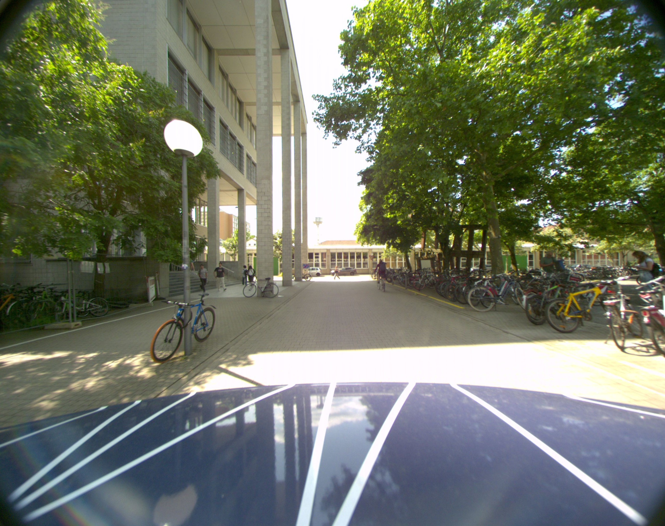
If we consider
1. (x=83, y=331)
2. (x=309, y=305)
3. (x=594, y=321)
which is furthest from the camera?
(x=309, y=305)

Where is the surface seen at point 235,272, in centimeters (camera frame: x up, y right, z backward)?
(-68, -934, -2222)

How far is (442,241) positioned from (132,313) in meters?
14.8

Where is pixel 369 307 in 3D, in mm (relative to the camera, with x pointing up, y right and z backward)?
(-1628, 1391, -9091)

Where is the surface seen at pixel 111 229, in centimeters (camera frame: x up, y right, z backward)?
(82, -502, -527)

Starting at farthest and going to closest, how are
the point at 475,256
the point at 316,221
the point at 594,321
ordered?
the point at 316,221, the point at 475,256, the point at 594,321

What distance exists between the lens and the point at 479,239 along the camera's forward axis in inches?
922

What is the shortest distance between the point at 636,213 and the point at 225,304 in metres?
33.8

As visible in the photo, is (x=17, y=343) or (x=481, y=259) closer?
(x=17, y=343)

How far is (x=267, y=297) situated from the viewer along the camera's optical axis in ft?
36.8

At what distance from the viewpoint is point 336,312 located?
831 centimetres

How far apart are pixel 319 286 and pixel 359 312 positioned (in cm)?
1008

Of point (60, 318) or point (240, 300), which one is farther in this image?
point (240, 300)

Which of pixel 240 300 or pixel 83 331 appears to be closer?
pixel 83 331

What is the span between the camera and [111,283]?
37.0ft

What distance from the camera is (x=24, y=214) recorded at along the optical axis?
4455 mm

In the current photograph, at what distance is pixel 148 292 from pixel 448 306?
38.3 feet

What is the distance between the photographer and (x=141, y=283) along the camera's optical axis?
11283 mm

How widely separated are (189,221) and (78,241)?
5.22m

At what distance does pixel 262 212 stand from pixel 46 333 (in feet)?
25.7

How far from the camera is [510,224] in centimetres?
1533

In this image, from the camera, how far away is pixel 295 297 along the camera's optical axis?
1225cm

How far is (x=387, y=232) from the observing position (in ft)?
47.7
